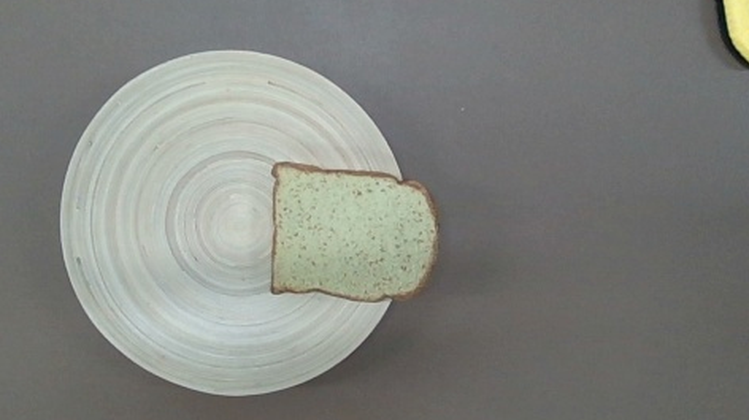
If you stood beside the camera facing the same way as the lens, which side is the plate at [167, 187] on, right or left? -> left
For someone behind the camera facing the same way, is the plate at [167, 187] on their right-hand side? -> no
